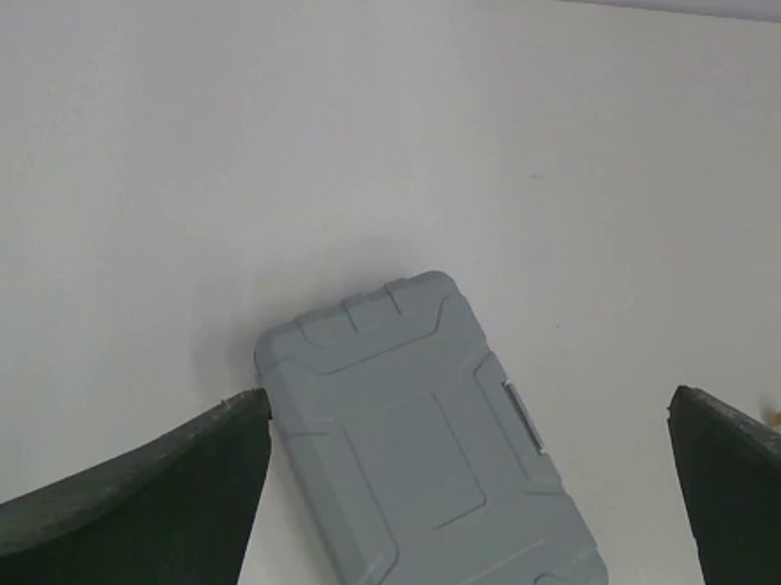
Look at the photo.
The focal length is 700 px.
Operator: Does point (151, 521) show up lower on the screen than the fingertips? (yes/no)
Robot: yes
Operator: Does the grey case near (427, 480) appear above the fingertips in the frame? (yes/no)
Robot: no
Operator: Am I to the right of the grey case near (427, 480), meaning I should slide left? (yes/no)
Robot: yes
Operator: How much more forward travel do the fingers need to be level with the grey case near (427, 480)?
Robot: 7.5 cm
